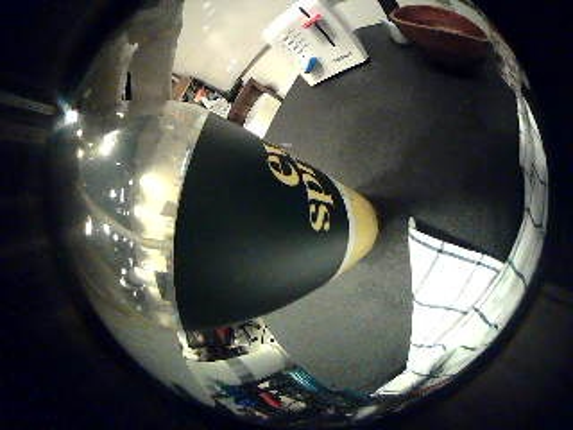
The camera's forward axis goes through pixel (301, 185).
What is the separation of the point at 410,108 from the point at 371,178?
0.116 meters

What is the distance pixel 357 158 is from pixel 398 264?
5.56 inches

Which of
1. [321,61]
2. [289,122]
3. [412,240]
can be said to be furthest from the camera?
[289,122]

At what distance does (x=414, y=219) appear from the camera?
4.45 inches

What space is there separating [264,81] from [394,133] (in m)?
1.114

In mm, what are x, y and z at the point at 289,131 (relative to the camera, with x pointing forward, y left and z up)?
(313, 41, 124)

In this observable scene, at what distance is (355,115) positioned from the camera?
19.7cm

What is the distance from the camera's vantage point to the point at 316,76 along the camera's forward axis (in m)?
0.263

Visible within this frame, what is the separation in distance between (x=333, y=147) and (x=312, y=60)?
0.198m

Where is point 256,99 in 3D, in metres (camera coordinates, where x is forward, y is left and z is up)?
(0.875, 0.369, 0.628)

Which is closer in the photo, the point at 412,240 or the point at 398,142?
the point at 412,240

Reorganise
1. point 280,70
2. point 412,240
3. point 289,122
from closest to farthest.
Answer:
point 412,240, point 289,122, point 280,70

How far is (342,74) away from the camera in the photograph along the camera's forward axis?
0.244m

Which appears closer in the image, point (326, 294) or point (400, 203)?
point (400, 203)

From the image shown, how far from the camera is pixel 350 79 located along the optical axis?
0.225m

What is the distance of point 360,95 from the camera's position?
199 mm

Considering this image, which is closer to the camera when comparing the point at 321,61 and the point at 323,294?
the point at 323,294

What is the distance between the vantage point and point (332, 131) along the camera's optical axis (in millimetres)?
221

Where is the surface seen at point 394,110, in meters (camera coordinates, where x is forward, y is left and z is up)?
(0.153, -0.127, 0.103)

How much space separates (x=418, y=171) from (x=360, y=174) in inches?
2.81

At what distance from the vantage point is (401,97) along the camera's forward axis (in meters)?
0.148

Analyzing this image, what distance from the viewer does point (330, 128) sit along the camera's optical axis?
22.6 cm

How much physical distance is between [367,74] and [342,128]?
13.4 centimetres
